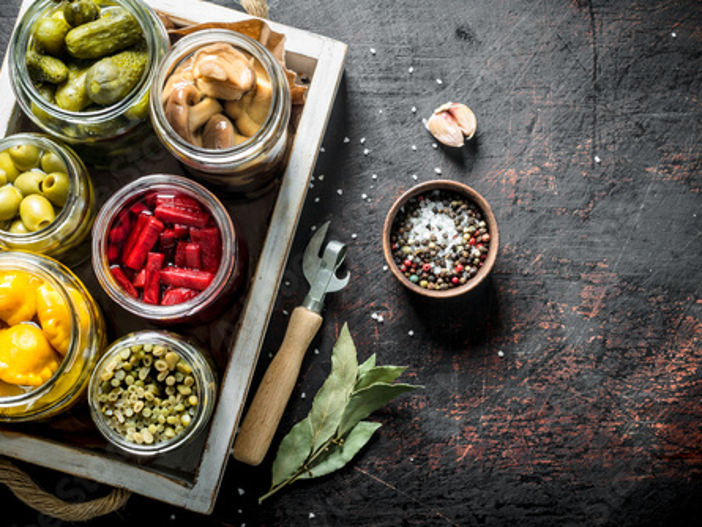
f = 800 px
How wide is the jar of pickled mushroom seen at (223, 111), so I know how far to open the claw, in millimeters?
91mm
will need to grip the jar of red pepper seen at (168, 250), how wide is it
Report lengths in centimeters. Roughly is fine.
9cm
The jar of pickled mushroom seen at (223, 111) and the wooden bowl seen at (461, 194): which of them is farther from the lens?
the wooden bowl
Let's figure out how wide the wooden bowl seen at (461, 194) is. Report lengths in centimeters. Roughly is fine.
8cm
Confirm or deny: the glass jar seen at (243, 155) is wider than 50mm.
yes
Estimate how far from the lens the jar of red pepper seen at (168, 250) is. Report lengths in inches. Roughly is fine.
18in
